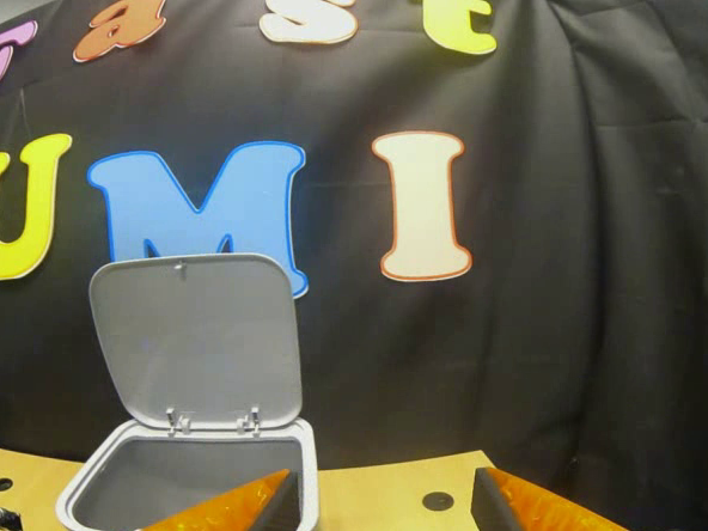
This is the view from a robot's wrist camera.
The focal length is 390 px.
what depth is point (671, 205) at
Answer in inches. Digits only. 20.5
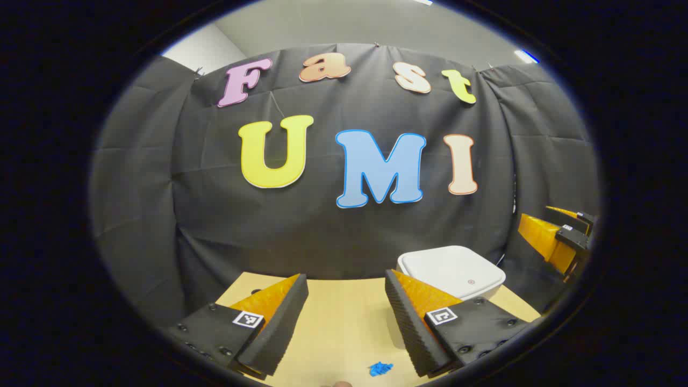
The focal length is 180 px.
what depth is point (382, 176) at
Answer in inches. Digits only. 24.7
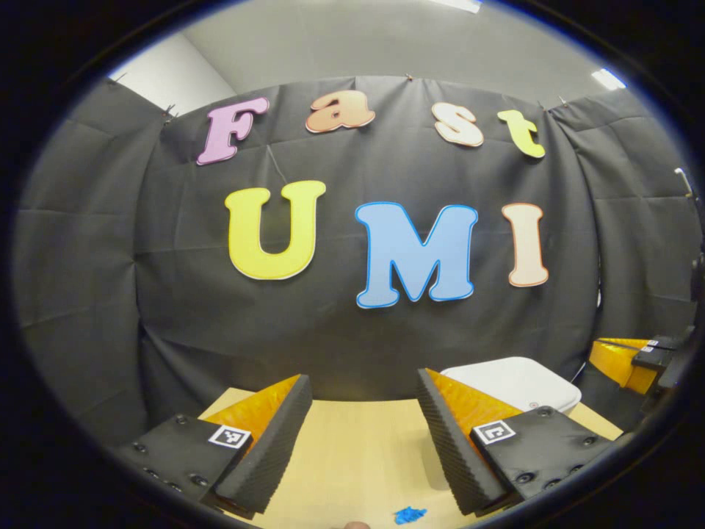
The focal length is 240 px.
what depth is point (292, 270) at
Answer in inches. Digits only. 25.2
